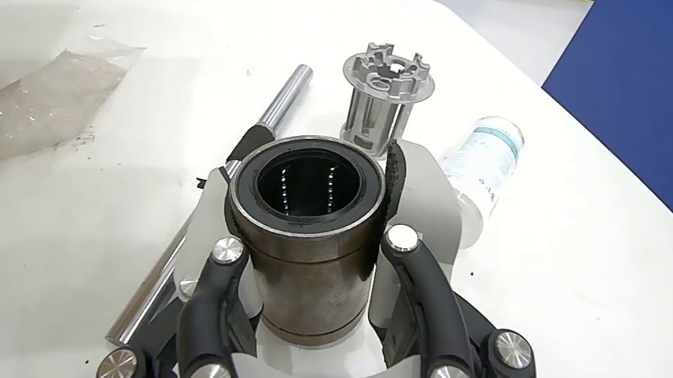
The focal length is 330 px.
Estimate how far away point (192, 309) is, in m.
0.072
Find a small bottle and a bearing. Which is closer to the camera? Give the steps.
Small bottle: pixel (483, 163), depth: about 17.5 cm
Bearing: pixel (309, 251), depth: about 9.0 cm
Depths: 9.0 < 17.5
Closer to the camera: bearing
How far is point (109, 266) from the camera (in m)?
0.147
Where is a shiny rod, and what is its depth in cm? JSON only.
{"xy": [278, 102], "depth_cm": 24.0}
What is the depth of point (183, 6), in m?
0.354
